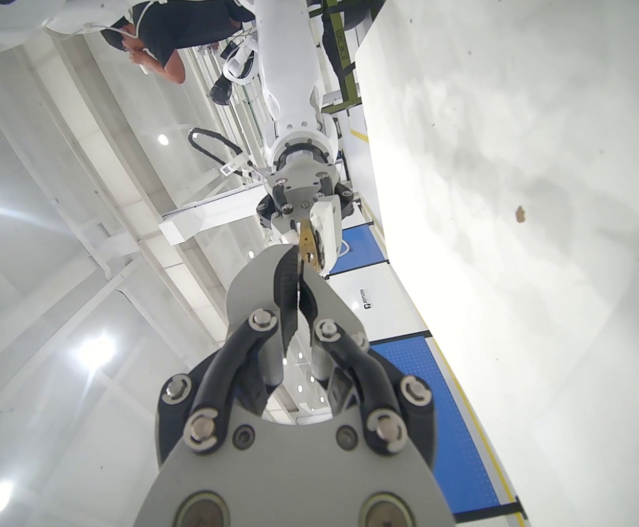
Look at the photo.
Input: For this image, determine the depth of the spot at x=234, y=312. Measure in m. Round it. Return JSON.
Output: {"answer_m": 0.1}
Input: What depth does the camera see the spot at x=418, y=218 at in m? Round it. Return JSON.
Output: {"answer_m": 0.5}
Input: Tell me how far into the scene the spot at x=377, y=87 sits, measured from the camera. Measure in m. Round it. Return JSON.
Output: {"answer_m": 0.5}
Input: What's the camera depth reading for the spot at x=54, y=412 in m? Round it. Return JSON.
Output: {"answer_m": 1.9}
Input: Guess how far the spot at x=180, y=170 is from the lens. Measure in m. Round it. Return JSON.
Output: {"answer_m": 4.3}
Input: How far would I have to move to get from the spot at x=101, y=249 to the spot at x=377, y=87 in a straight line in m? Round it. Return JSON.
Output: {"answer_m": 3.8}
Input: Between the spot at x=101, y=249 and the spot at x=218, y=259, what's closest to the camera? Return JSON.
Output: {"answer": "spot at x=101, y=249"}
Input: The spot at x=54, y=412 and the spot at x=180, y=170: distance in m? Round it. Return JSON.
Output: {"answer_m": 4.0}
